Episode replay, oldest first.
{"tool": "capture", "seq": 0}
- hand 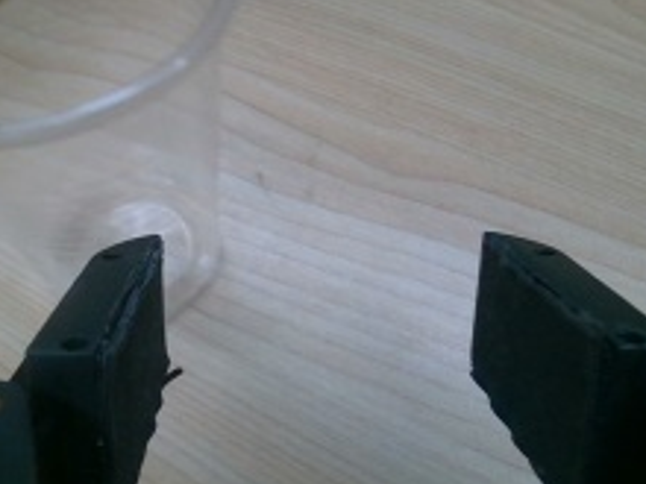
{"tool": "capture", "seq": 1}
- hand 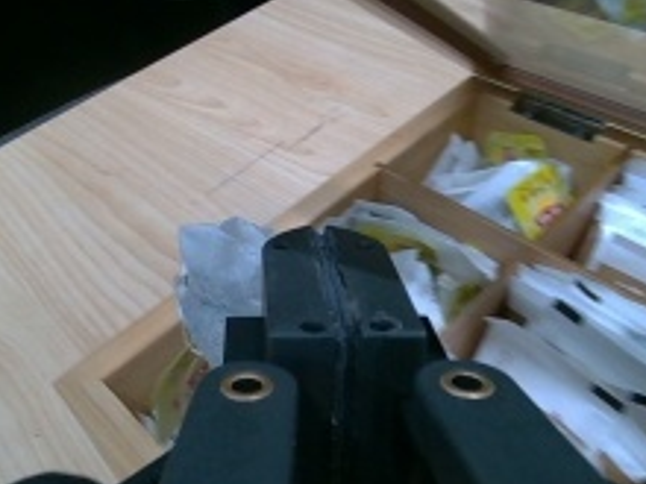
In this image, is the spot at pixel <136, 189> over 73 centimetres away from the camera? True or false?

False.

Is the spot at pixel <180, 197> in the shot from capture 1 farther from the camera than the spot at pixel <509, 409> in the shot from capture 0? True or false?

True.

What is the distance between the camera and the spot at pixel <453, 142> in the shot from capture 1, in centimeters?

Approximately 28.7 centimetres.

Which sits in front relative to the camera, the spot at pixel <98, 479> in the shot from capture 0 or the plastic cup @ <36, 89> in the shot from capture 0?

The spot at pixel <98, 479> in the shot from capture 0.

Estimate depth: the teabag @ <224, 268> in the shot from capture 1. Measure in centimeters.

Approximately 12.7 centimetres.

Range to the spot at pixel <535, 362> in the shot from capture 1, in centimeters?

Approximately 20.3 centimetres.

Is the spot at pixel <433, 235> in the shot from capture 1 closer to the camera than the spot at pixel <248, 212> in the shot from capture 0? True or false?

False.

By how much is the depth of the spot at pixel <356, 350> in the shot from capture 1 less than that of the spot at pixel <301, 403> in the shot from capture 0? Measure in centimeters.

8.4 centimetres.

